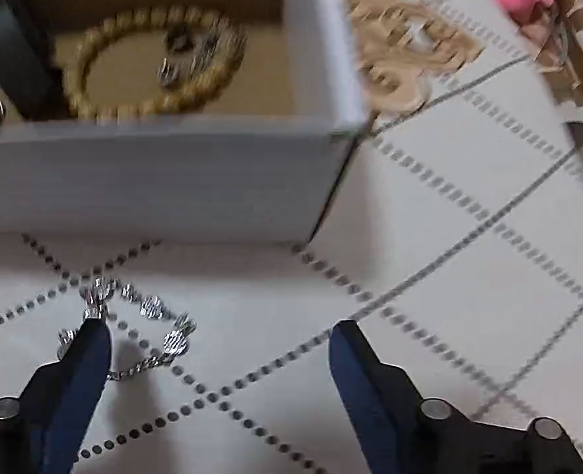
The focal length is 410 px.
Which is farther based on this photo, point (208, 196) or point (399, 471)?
point (208, 196)

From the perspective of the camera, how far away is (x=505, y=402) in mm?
133

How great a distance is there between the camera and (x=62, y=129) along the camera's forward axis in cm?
7.4

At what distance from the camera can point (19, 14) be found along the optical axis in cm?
13.0

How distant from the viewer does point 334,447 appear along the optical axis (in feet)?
0.40

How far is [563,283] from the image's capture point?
15.1 cm

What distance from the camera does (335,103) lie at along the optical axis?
3.31 inches

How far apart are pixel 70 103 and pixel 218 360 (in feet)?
0.39

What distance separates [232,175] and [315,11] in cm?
5.2

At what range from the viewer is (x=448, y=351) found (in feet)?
0.45

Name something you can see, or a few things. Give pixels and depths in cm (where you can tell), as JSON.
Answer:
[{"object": "silver bracelet", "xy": [136, 322]}, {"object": "patterned table", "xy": [290, 434], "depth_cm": 12.3}, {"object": "black band", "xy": [15, 53]}, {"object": "white cardboard box", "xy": [88, 175], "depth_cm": 9.0}, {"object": "wooden bead bracelet", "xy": [149, 67]}]

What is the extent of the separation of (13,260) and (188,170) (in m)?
0.09

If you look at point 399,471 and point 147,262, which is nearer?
point 399,471

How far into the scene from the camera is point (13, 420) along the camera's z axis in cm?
6.3

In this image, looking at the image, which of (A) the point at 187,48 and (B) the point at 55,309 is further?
(A) the point at 187,48

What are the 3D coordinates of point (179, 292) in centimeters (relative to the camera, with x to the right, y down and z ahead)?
(-3.7, 1.9, 13.5)

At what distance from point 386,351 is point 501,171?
0.10 meters

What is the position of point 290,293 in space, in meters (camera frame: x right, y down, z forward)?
(0.000, 0.019, 0.139)
